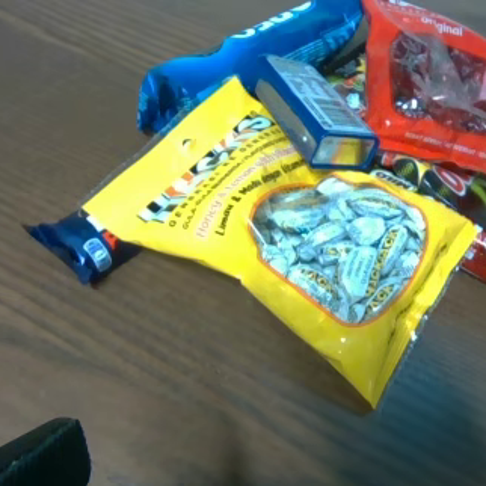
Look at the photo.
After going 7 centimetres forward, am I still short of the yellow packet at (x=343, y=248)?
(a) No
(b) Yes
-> b
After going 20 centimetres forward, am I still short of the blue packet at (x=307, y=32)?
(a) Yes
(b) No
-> a
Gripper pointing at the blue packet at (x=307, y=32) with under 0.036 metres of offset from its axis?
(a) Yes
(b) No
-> b
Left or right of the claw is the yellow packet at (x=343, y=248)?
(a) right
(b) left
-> a
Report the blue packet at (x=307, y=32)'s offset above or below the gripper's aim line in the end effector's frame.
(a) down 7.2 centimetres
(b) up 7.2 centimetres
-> b
